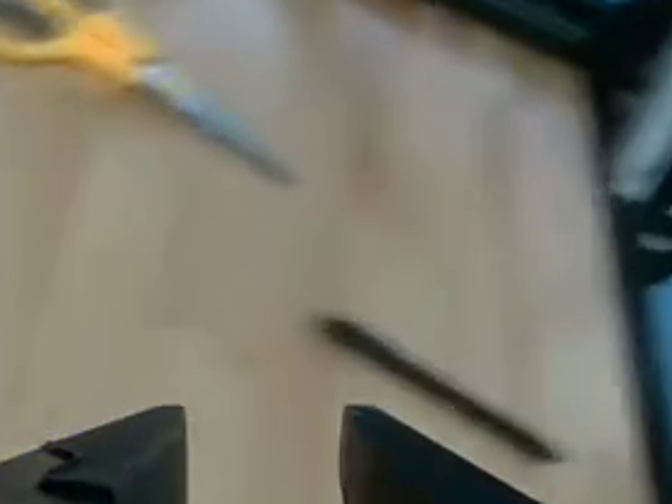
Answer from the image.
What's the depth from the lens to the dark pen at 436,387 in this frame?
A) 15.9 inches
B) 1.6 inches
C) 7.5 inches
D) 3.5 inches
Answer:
A
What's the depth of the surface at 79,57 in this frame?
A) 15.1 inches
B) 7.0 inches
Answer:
A
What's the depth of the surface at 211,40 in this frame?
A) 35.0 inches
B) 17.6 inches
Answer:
B
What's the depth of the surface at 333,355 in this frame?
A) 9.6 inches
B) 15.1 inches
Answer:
B
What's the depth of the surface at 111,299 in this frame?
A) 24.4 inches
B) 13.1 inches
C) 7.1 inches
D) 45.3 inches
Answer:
B
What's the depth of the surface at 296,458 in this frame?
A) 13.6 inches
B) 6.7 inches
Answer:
A
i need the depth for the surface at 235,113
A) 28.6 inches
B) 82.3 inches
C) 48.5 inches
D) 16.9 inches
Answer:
D
